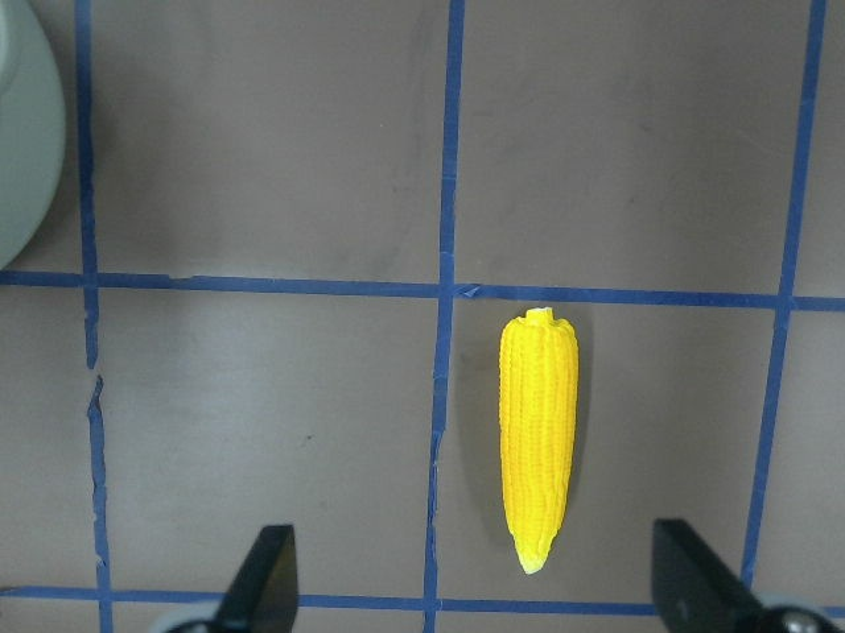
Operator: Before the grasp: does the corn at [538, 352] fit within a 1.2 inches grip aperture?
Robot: No
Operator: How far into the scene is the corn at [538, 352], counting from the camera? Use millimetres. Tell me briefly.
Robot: Relative to the camera, the corn at [538, 352] sits at a depth of 385 millimetres.
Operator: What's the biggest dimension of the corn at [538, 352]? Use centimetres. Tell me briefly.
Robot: The maximum extent of the corn at [538, 352] is roughly 18.3 centimetres.
